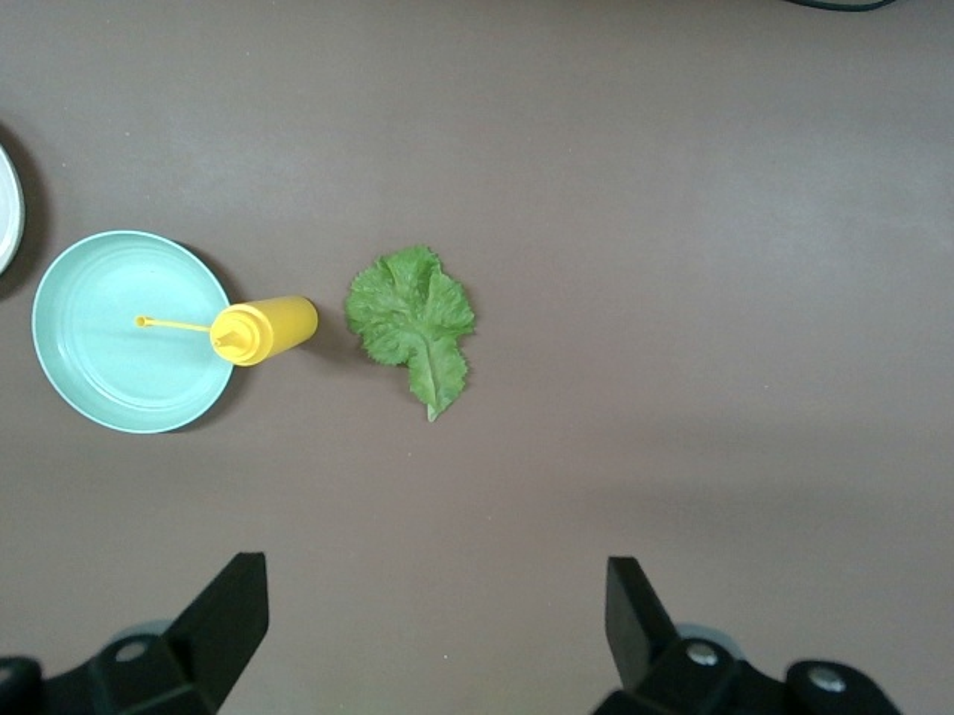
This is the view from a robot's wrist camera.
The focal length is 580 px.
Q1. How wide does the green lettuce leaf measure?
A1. 5.6in

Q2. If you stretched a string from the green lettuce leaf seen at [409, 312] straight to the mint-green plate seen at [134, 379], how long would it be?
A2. 11.4in

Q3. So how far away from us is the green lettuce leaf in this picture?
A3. 22.1in

